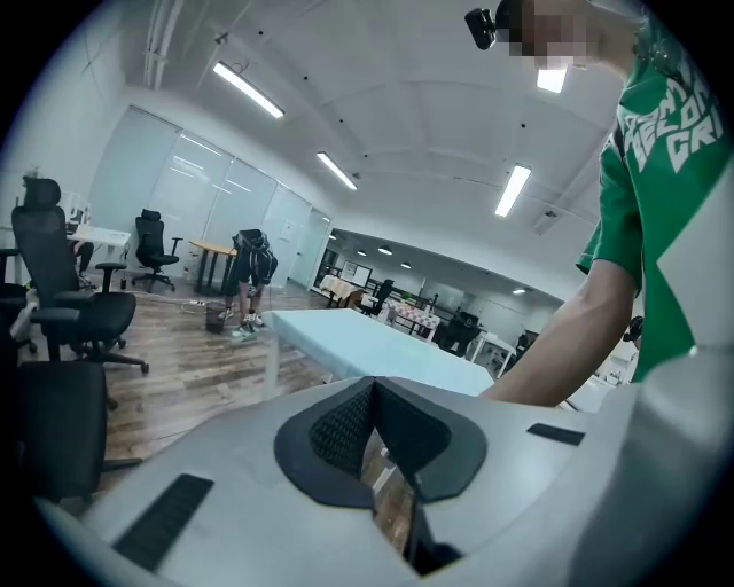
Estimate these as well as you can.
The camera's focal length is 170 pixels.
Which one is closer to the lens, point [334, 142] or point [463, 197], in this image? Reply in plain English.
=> Point [334, 142] is closer to the camera.
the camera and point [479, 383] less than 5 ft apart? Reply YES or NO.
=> YES.
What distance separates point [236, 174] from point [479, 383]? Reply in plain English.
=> 14.3 ft or so.
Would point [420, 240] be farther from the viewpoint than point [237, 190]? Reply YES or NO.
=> YES.
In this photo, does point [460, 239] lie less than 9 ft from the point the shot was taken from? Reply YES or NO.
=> NO.
